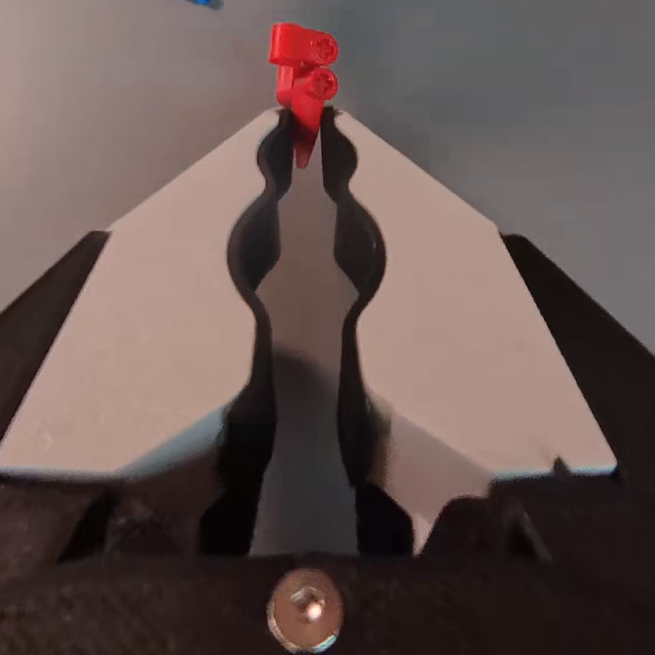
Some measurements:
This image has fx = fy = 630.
(1) Estimate the camera's range to the point at <77, 479>.
A: 3 in
B: 5 in
Solution: A
(2) Determine whether the point at <161, 295> is positioned at a distance of less than 2.1 in from the camera.
A: Yes
B: No
Solution: B
(3) which one closer to camera, the point at <199, 41> or the point at <300, 71>?
A: the point at <199, 41>
B: the point at <300, 71>
Solution: B
(4) Find the real distance, not the image one, between the point at <199, 41> and the point at <434, 555>.
A: 2 in
B: 3 in
C: 4 in
D: 6 in
Solution: D
(5) Camera distance of the point at <649, 472>?
A: 1 in
B: 2 in
C: 3 in
D: 5 in
Solution: C
(6) Depth to the point at <80, 409>, please.
A: 3 in
B: 2 in
Solution: A
